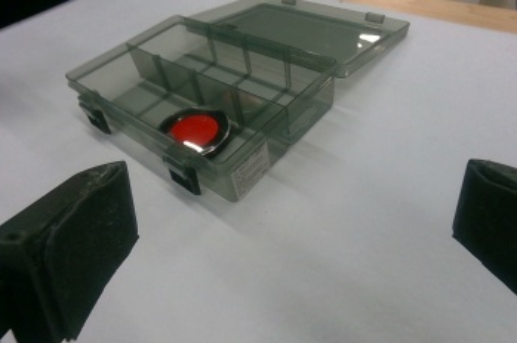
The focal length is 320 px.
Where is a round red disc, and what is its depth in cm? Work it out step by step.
Location: (196, 129)
Edge pixels: (171, 130), (218, 130)
Size in the image = 218 - 171 = 47 px
True size ≈ 3.9 cm
Depth = focal length * true size / size in the image = 320 * 3.9 / 47 = 26.6 cm
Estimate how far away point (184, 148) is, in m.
0.20
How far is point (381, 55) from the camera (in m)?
0.32
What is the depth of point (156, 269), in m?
0.19
